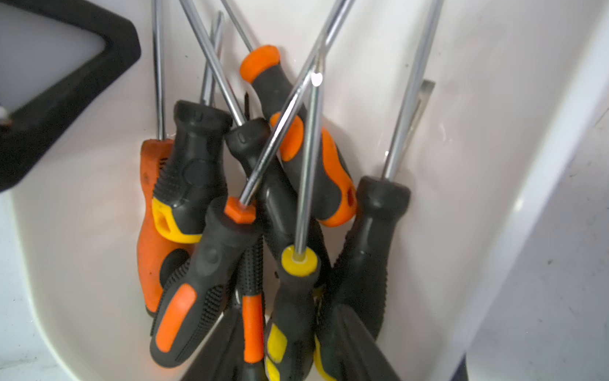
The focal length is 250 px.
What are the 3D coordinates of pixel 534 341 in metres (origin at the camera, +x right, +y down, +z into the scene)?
(0.126, 0.077, 0.149)

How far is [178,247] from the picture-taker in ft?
0.400

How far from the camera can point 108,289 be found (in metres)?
0.123

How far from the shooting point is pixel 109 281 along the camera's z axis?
0.124 m

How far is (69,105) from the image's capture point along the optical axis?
0.266 feet

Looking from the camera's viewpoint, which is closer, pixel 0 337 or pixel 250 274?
pixel 250 274

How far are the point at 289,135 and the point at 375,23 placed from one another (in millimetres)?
56

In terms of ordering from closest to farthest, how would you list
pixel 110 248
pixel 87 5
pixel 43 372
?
pixel 87 5
pixel 110 248
pixel 43 372

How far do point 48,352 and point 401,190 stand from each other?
269mm

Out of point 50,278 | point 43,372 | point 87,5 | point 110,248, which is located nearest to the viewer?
point 87,5

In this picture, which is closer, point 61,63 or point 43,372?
point 61,63

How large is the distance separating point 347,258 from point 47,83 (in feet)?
0.414

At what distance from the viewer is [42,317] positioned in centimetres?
9.9

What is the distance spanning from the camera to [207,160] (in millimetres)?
105

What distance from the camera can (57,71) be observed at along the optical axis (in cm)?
7.9

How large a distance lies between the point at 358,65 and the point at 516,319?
15.8 cm

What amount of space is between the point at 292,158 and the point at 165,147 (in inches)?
2.51

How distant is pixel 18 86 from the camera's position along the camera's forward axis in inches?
2.76

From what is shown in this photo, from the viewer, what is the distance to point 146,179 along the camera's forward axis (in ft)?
0.385

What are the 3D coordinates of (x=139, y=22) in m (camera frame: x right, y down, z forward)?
(-0.077, -0.073, 0.107)

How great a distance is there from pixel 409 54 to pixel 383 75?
1.1cm

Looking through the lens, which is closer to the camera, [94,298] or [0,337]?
[94,298]

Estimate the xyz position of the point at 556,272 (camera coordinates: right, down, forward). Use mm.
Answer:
(141, 43, 152)
